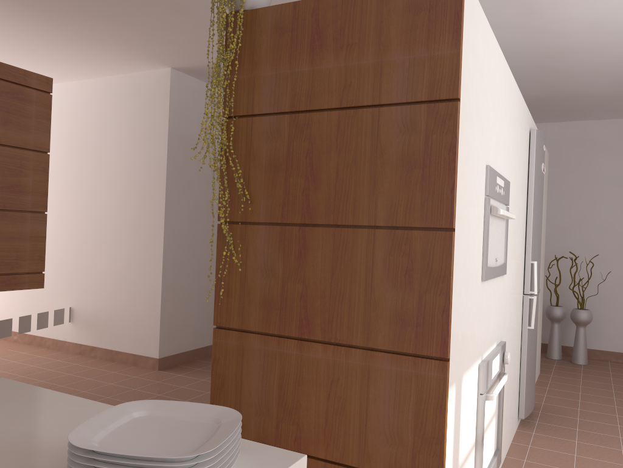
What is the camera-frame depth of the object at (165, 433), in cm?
81.5
